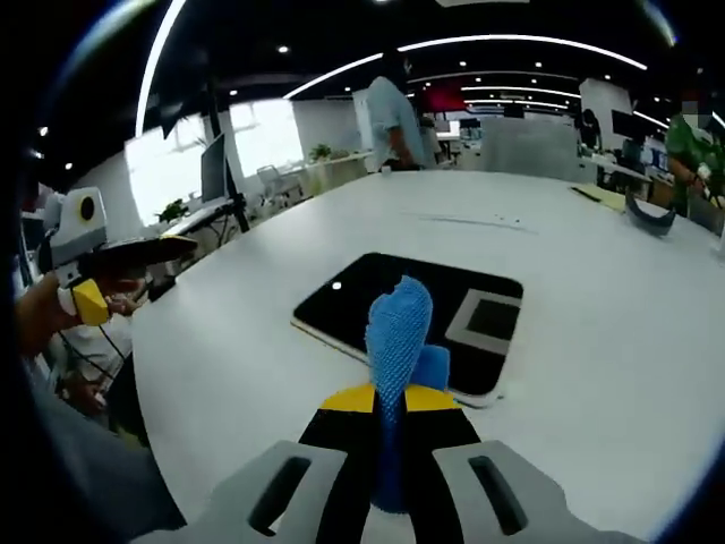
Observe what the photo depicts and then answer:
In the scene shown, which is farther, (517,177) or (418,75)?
(418,75)

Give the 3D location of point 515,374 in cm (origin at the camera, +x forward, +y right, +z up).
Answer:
(15.6, 11.2, -7.7)

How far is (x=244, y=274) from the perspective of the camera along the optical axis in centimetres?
40.3

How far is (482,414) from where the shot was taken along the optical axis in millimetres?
138

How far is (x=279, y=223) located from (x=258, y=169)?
363.1 cm

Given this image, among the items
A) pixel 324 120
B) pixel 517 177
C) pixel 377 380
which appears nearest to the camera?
pixel 377 380

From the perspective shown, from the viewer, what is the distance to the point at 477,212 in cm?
45.9

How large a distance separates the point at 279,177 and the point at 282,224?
362.6 centimetres

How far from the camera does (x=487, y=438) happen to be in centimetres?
12.1

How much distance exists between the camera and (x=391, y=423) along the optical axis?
0.267 feet

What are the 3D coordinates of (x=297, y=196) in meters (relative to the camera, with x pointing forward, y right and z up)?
(3.961, -1.418, 1.459)

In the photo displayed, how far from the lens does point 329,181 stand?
3.573 metres

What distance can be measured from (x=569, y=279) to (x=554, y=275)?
0.87 inches

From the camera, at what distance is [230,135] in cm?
338.2

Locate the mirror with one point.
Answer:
(409, 317)

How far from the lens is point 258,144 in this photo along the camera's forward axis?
3880mm

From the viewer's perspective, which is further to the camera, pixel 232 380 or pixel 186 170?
pixel 186 170

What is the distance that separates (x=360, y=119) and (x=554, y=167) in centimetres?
592.9
